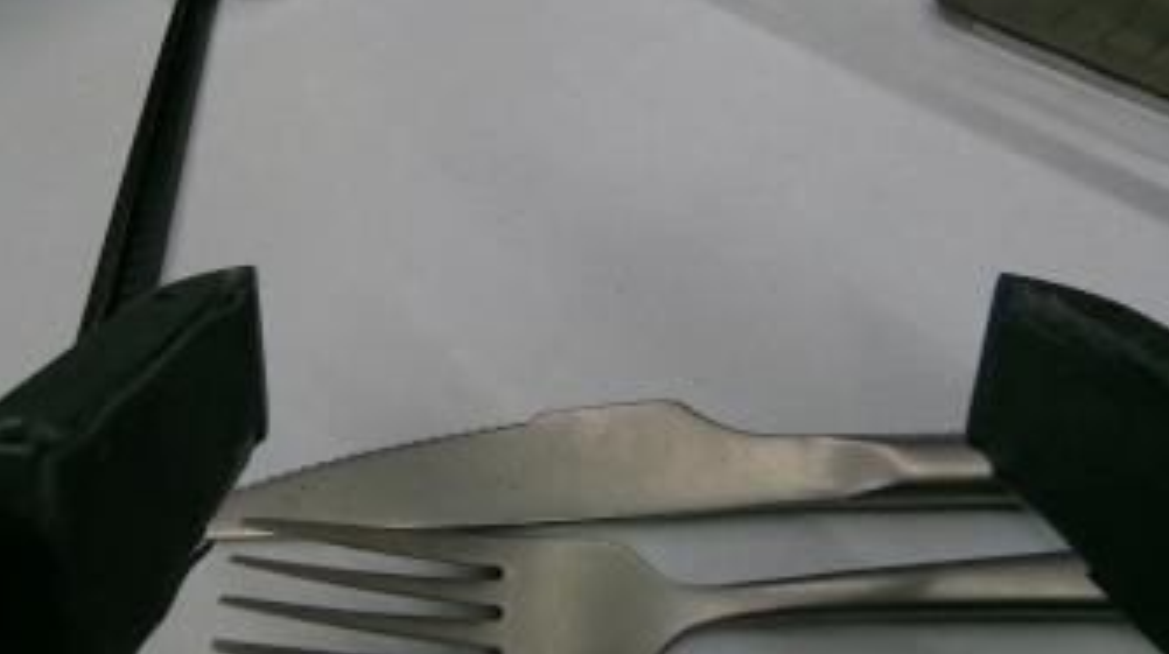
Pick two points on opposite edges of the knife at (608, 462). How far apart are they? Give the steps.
Actual size ≈ 1.9 cm
Opposite edges: (606, 408), (610, 516)
Size in pixels = √((610 - 606)² + (516 - 408)²) = 108 px
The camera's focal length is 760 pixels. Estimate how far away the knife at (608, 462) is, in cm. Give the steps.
Distance = focal length · actual size / size in pixels = 760 · 1.9 / 108 = 13.4 cm
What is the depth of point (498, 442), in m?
0.134
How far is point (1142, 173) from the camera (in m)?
0.155
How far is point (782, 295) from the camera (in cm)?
14.7
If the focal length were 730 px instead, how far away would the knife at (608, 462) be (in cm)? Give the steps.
Distance = focal length · actual size / size in pixels = 730 · 1.9 / 108 = 12.8 cm
